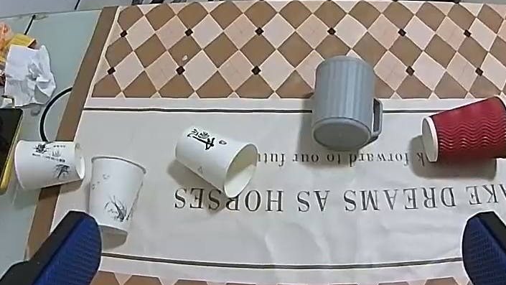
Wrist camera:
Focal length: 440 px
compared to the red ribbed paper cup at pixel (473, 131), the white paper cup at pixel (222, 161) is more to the left in this shot.
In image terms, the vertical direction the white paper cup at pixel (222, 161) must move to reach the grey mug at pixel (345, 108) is up.
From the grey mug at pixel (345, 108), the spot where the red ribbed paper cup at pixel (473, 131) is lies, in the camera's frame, 0.163 m to the right, 0.030 m down and 0.024 m back.
